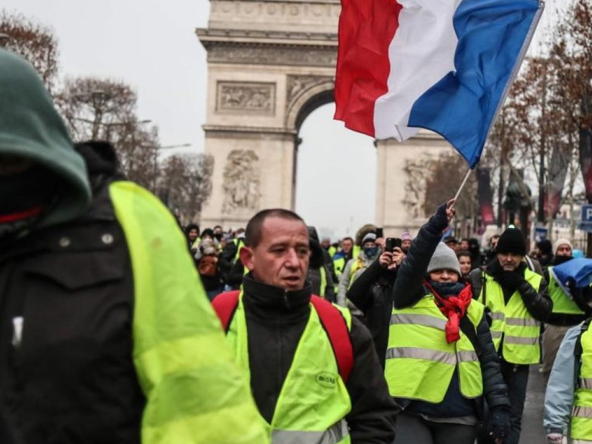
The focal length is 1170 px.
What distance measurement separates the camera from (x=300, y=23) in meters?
54.1

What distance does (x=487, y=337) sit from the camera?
20.1 feet

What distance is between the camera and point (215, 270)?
11.8 metres

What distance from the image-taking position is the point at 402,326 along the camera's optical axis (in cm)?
602

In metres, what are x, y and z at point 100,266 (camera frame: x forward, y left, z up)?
(2.15, 0.36, -0.08)

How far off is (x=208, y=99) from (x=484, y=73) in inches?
1835

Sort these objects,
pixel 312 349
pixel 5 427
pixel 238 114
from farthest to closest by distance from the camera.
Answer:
1. pixel 238 114
2. pixel 312 349
3. pixel 5 427

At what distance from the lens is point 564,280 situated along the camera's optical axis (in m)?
10.9

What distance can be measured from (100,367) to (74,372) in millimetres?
56

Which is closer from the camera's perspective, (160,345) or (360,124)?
(160,345)

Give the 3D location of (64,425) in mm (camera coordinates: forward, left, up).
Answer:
(2102, 415, -365)

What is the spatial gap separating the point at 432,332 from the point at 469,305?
0.28m

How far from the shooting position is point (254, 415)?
2.18 meters

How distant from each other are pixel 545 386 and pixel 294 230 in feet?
35.1

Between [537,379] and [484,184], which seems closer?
[537,379]

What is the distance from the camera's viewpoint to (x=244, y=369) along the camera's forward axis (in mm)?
3743

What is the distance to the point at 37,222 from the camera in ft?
7.10

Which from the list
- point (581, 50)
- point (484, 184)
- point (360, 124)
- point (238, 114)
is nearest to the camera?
point (360, 124)

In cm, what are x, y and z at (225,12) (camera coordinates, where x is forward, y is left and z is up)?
(5372, 323, 963)

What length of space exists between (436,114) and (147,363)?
4.97 meters

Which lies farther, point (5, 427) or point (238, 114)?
point (238, 114)

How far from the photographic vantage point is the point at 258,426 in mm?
2176

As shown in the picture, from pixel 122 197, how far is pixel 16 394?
42cm
